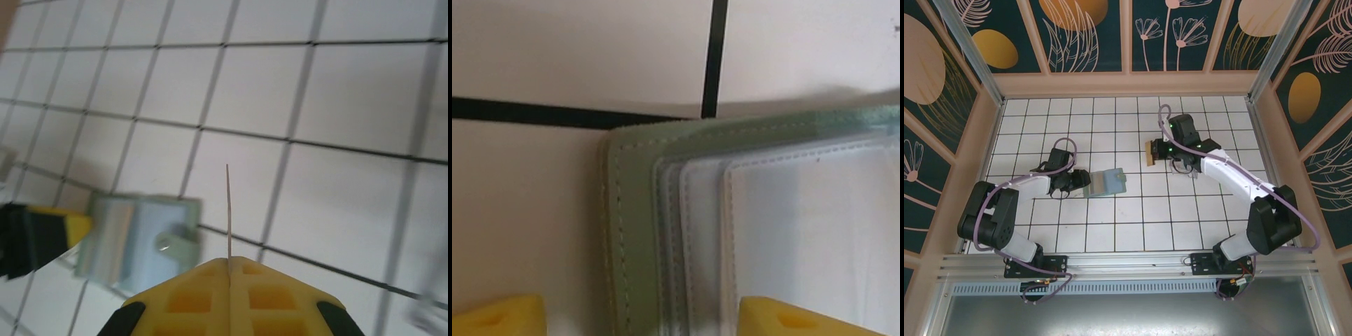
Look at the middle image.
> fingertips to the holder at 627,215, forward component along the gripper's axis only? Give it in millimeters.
8
